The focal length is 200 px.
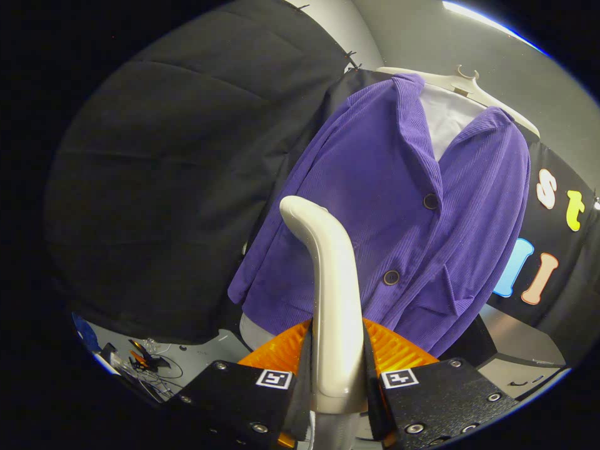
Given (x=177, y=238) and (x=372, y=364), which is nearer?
(x=372, y=364)

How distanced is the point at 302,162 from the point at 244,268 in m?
0.242

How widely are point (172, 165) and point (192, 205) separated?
0.630 feet

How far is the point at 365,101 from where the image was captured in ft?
0.973

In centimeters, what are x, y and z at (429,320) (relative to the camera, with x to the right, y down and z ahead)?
(17.2, 15.3, 21.2)

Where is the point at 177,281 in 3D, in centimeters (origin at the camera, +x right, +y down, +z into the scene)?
(-54.7, 26.6, 75.0)

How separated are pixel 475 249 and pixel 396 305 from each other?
14.3 centimetres

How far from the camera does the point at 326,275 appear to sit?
5.17 inches

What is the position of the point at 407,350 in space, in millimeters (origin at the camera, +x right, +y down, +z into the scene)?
(49, 71, 72)

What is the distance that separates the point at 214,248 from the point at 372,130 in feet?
2.516

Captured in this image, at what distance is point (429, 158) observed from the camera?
0.709 feet

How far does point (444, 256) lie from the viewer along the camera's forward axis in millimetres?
202

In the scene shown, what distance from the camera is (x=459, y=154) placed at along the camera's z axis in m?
0.212

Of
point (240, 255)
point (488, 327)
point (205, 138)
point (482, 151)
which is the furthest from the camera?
point (240, 255)

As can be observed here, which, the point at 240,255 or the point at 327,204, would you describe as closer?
the point at 327,204

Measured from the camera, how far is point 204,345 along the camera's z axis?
3.143 feet

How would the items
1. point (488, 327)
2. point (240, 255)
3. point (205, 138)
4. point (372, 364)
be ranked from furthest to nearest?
point (240, 255), point (205, 138), point (488, 327), point (372, 364)

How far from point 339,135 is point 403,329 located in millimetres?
362

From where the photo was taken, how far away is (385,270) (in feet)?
0.780

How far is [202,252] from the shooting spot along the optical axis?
78.2 centimetres

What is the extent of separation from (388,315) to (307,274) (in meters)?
0.132

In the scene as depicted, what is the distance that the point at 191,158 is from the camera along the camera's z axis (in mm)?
604

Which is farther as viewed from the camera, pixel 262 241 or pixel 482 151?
pixel 262 241
